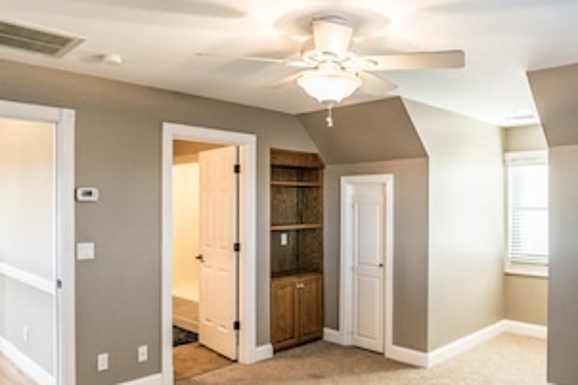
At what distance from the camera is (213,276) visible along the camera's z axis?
5.30 meters

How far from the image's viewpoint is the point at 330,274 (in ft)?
18.7

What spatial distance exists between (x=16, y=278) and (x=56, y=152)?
71.9 inches

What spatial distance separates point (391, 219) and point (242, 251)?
1.54m

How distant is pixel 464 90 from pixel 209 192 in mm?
2683

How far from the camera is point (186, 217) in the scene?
6.75 metres

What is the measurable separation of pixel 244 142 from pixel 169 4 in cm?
241

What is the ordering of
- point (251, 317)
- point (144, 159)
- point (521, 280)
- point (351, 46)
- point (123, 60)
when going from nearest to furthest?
1. point (351, 46)
2. point (123, 60)
3. point (144, 159)
4. point (251, 317)
5. point (521, 280)

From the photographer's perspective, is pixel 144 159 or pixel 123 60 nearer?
pixel 123 60

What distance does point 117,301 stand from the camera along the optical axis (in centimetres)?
401

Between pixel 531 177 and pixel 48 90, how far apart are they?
16.4ft

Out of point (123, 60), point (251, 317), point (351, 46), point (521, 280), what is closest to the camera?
point (351, 46)

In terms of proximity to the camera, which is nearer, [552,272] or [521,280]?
[552,272]

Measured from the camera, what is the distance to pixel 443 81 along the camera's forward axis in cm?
374

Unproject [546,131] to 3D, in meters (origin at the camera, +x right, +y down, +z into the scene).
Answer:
(1.99, -0.47, 3.84)

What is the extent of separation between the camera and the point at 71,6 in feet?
8.34

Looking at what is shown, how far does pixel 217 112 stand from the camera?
4612mm

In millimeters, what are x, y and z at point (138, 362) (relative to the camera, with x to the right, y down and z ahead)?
(-1180, 1355, 4109)

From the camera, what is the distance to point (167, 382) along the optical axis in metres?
4.23

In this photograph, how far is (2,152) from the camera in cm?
534

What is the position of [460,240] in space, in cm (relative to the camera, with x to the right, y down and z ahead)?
(181, 51, 527)

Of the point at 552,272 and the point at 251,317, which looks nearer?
the point at 552,272

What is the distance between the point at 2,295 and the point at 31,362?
1.03 m
